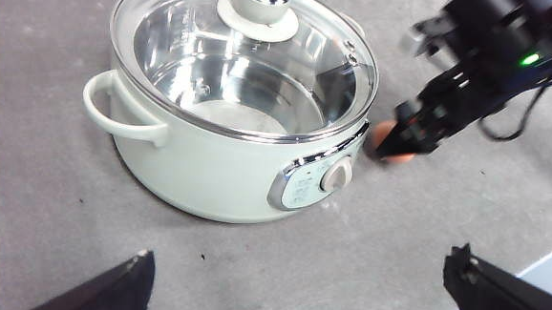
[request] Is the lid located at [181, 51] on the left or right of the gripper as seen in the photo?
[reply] left
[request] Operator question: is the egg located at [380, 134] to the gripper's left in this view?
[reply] no
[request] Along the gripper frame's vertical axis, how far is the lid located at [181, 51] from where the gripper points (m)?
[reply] 0.035 m up
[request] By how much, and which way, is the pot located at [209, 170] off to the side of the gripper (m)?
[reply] 0.075 m left
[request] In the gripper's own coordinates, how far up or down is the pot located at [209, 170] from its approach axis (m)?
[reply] 0.046 m down
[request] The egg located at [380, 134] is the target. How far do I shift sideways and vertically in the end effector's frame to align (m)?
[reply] 0.096 m right and 0.066 m down
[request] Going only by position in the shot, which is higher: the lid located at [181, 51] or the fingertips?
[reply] the lid located at [181, 51]
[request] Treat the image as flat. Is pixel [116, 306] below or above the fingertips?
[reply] below
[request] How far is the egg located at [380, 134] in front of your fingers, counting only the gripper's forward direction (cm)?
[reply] ~40.0 cm
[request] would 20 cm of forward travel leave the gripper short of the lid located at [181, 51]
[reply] yes
